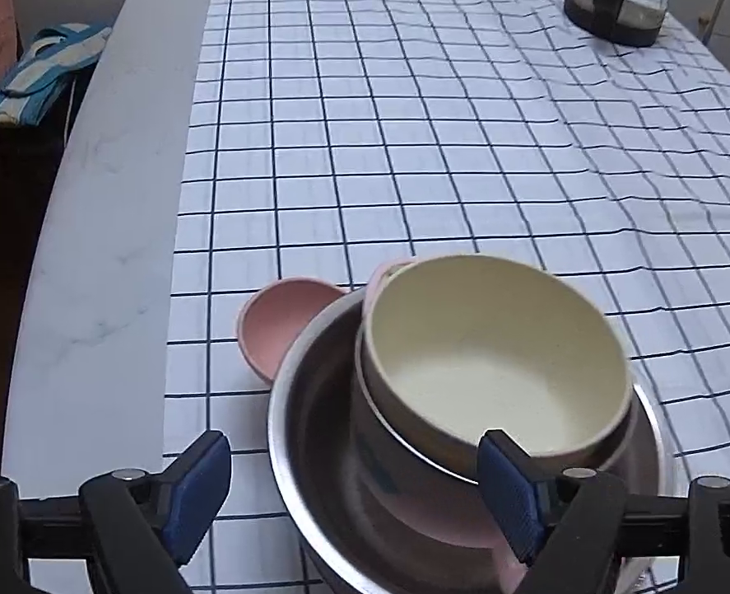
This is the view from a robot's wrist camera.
Input: What distance is the steel bowl near [313, 472] from the camera at? A rough figure will do.
Output: Maybe 26 centimeters.
Input: What's the depth of the pink bowl near [272, 324] in this frame? A rough figure will do.
Output: That's 33 centimeters.
Input: For my depth test, please say which of the spot at pixel [461, 377] and the spot at pixel [151, 367] is the farther object.
Output: Farther: the spot at pixel [151, 367]
Input: In terms of depth, which comes first from the camera: the spot at pixel [581, 39] or the spot at pixel [112, 262]?
Output: The closer one is the spot at pixel [112, 262].
Input: Tell me how far into the scene the spot at pixel [132, 125] sits, measured from the camera. A rough figure will do.
Output: I'd say 52 centimeters.
